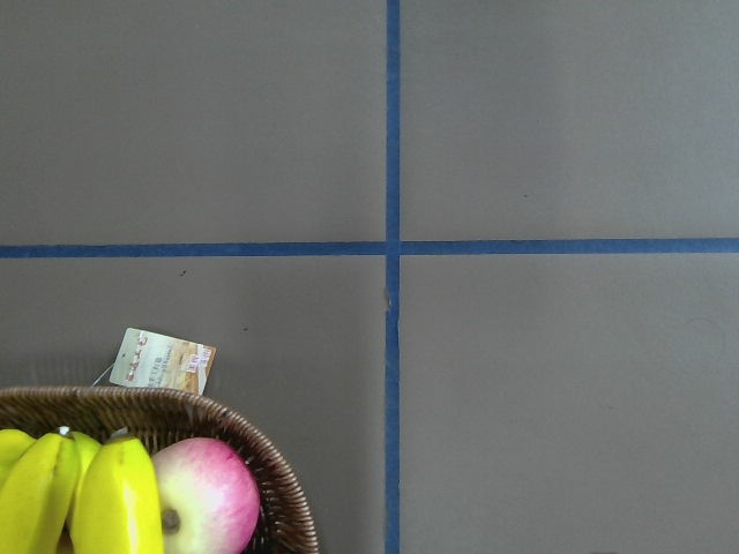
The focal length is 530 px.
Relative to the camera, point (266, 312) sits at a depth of 40cm.
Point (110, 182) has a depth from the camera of 42cm.
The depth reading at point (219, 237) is 41cm.
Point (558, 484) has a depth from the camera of 37cm.
